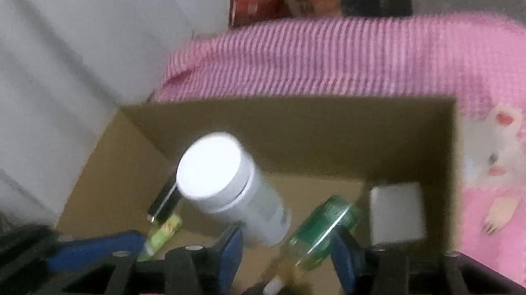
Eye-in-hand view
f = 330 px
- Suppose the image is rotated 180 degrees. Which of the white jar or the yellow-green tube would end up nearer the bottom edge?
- the white jar
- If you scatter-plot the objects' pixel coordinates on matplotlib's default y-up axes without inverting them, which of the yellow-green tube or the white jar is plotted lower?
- the white jar
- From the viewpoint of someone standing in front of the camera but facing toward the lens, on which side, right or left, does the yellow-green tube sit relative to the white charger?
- right
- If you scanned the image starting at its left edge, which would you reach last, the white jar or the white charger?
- the white charger
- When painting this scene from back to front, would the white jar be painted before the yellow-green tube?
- no
